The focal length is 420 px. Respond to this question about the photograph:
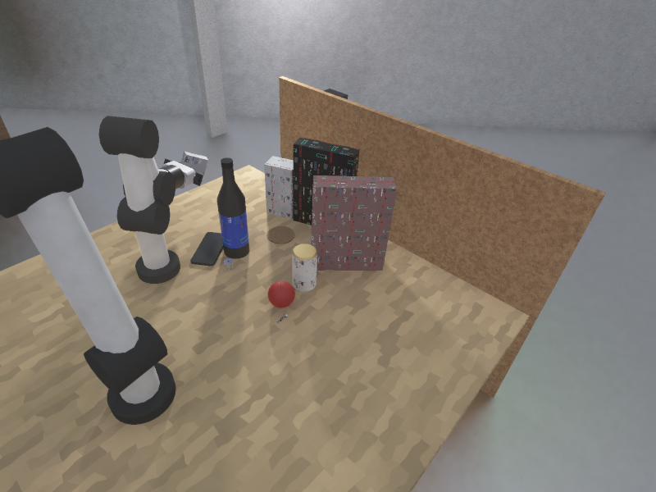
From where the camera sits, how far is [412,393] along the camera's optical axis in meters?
0.922

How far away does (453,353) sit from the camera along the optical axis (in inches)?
39.76

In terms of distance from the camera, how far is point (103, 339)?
28.51 inches

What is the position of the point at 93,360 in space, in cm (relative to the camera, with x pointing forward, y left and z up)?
(73.6, 41.1, -20.1)

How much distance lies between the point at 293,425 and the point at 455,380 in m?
0.378

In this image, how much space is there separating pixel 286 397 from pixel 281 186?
677 mm

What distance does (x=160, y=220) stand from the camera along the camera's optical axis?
3.441 feet

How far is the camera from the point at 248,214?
141.3cm

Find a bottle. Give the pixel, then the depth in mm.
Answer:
(232,214), 1136 mm

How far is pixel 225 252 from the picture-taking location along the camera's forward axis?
1240 millimetres

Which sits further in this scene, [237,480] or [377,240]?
[377,240]

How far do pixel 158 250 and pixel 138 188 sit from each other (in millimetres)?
187

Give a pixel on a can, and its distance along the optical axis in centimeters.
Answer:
[304, 267], 108.4 centimeters

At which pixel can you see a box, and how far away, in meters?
(280, 187), 1.341 meters

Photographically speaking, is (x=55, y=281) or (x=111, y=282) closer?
(x=111, y=282)

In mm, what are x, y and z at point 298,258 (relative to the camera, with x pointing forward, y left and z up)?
(1070, 74, -32)

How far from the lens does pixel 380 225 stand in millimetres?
1120

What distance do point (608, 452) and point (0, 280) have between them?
6.537ft

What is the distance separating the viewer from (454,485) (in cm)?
136.0

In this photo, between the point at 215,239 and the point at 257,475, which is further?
the point at 215,239

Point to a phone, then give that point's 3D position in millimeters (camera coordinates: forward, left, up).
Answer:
(208, 249), at (1249, 355, -11)
